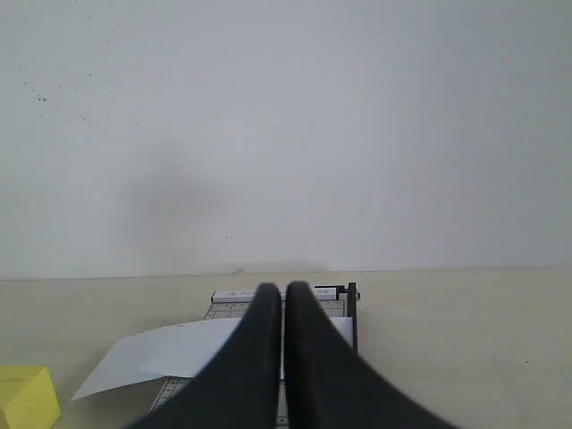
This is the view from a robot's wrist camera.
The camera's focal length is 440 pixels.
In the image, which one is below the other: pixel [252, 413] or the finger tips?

Pixel [252, 413].

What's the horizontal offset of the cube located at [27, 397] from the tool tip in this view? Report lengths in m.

Left: 0.239 m.

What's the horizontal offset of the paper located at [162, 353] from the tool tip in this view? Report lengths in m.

Left: 0.128 m.

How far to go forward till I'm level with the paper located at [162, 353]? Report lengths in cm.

28.9 cm.

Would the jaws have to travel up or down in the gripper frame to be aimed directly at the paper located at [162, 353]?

Down.

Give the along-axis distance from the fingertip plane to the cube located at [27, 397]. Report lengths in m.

0.226 m.

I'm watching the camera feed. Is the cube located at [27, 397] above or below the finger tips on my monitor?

Below.

